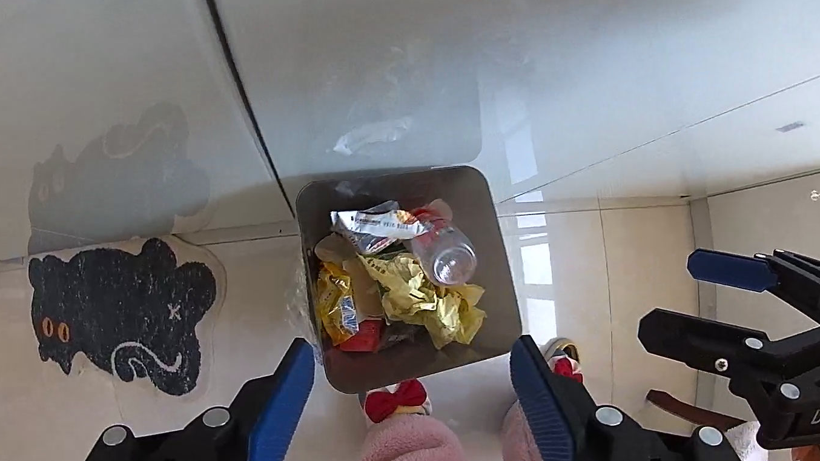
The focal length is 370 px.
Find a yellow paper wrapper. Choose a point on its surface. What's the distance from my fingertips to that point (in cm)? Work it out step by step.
Where the fingertips would meet: at (414, 346), depth ≈ 13.1 cm
Yellow paper wrapper: at (449, 314), depth ≈ 39.0 cm
Forward = object depth - fingertip depth = 39.0 - 13.1 = 25.9 cm
Right of the fingertips ≈ 3.7 cm
Down from the fingertips ≈ 3.4 cm
Distance = sqrt(forward^2 + right^2 + down^2) = sqrt(25.9^2 + 3.7^2 + 3.4^2) = 26.4 cm
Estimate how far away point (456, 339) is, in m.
0.41
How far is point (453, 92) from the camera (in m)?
0.21
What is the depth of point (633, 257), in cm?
88.7
